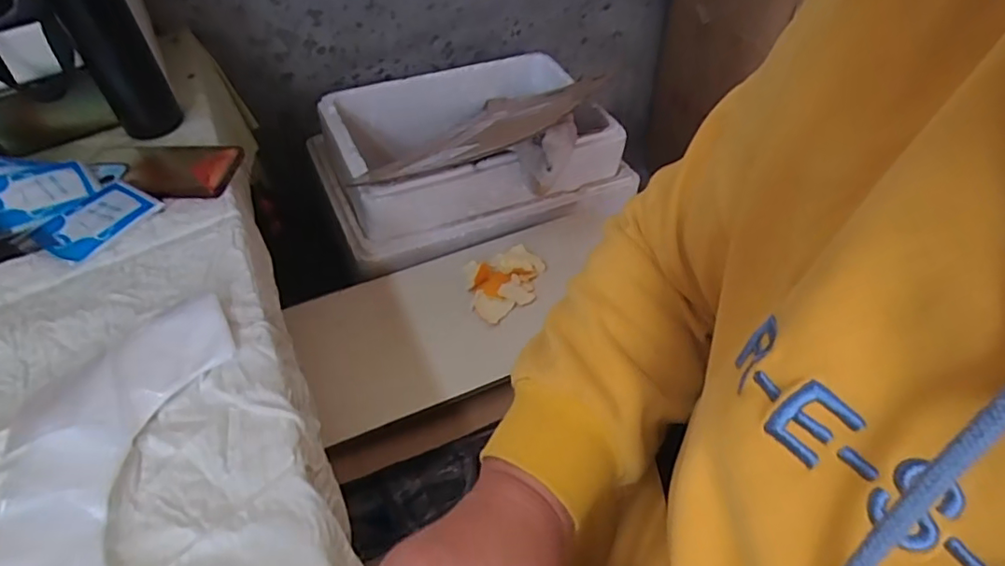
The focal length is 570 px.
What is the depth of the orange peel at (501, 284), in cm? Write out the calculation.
Opposite edges: (468, 291), (544, 263)
True span ≈ 11.0 cm
Apparent span = √((544 - 468)² + (291 - 263)²) = 81 px
Depth = focal length × true span / apparent span = 570 × 11.0 / 81 = 77.4 cm
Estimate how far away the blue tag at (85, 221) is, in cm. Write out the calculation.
Opposite edges: (25, 241), (162, 203)
True span ≈ 13.1 cm
Apparent span = √((162 - 25)² + (241 - 203)²) = 142 px
Depth = focal length × true span / apparent span = 570 × 13.1 / 142 = 52.6 cm
